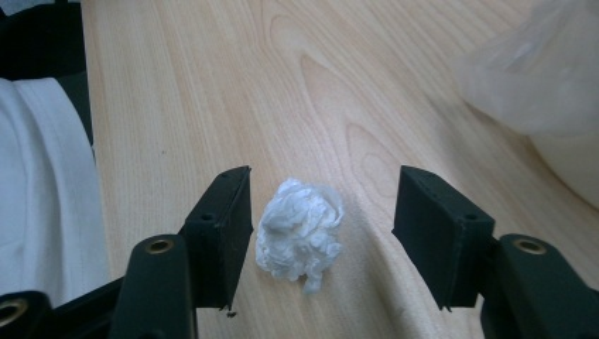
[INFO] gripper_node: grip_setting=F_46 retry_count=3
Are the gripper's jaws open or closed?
The jaws are open, with a gap between them.
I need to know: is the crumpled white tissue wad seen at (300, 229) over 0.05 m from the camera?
Yes.
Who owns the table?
The photo can't tell me that.
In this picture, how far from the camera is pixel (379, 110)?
Estimated at 0.164 m.
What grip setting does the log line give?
F_46
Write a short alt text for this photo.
A black two-jawed gripper is positioned around a crumpled white wad on a light wood-grain surface.
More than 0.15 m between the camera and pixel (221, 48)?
Yes.
